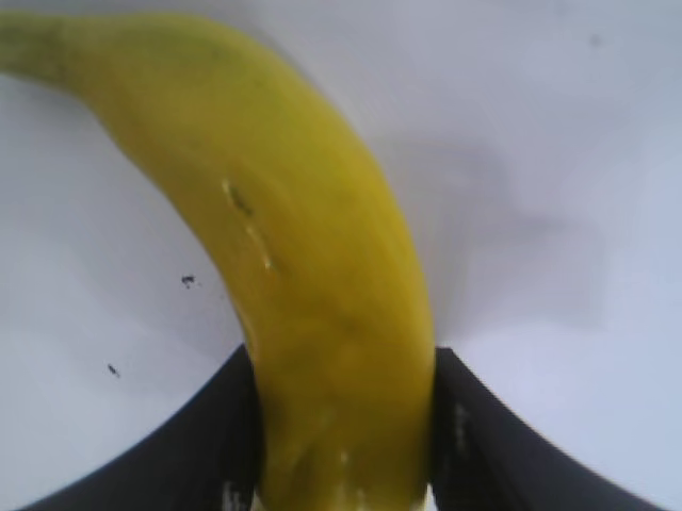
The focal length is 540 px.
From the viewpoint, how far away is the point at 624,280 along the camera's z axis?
128 mm

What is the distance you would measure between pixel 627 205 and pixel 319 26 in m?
0.079

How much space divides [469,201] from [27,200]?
0.100m

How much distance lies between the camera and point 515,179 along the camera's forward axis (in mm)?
122

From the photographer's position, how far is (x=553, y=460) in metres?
0.078

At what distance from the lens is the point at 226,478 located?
0.085m

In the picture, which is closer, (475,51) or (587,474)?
(587,474)

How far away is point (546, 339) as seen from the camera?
0.132 metres

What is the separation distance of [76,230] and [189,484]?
0.261 feet

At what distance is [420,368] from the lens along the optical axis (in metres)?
0.103

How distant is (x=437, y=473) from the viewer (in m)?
0.106

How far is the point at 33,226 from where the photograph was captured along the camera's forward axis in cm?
12.7

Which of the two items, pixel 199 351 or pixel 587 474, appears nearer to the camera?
pixel 587 474

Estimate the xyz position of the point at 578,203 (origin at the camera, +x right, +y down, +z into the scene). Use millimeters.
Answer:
(52, -9, 123)

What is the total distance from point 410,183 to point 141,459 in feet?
0.253

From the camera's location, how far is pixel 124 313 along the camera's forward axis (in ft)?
0.436

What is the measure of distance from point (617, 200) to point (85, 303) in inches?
4.95

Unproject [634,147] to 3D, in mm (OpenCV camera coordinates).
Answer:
(63, -21, 120)

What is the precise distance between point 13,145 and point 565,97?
0.121 m

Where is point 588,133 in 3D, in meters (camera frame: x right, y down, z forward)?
(0.053, -0.024, 0.120)

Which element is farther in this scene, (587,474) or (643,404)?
(643,404)
